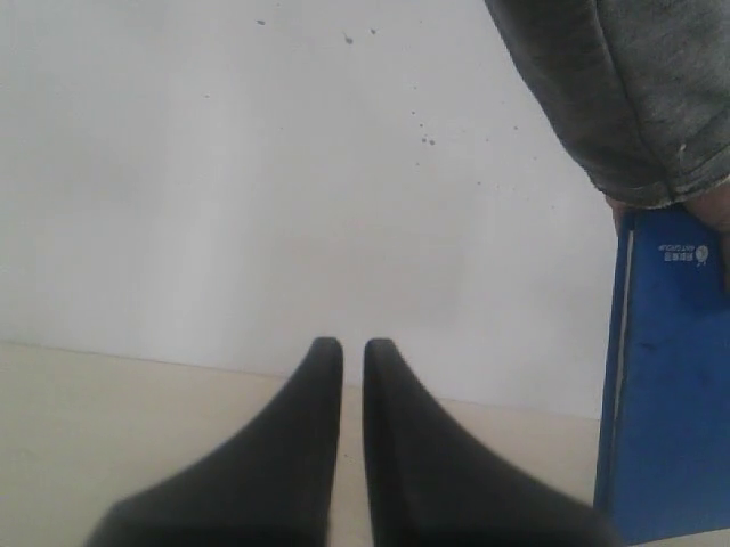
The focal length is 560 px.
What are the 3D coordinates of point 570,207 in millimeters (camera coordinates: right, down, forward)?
(245, -48, 664)

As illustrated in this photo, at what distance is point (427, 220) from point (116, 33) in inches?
15.98

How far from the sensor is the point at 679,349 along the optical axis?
344mm

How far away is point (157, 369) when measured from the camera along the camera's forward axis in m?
0.716

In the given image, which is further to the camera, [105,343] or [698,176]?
[105,343]

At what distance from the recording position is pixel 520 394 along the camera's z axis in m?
0.729

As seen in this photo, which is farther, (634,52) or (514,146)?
(514,146)

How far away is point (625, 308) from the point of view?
1.041ft

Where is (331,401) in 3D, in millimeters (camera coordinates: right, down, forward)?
(-5, 24, 88)

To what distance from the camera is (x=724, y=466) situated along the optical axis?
0.384m

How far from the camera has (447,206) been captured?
0.666m

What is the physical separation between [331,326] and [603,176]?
492mm

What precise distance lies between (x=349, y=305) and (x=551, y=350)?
260 mm

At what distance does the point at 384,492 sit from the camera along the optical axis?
3.02 inches

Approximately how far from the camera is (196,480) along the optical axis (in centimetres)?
6.2

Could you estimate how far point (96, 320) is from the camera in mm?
718

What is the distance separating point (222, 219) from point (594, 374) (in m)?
0.504

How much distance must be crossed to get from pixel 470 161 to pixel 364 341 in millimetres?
259

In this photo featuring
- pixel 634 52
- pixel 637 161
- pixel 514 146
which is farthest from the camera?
pixel 514 146

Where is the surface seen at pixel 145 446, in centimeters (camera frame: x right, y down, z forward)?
(-21.9, 19.9, 57.0)

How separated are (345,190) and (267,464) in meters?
0.604

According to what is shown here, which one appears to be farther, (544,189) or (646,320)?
(544,189)

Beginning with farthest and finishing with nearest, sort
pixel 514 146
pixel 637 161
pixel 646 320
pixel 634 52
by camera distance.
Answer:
pixel 514 146
pixel 646 320
pixel 637 161
pixel 634 52
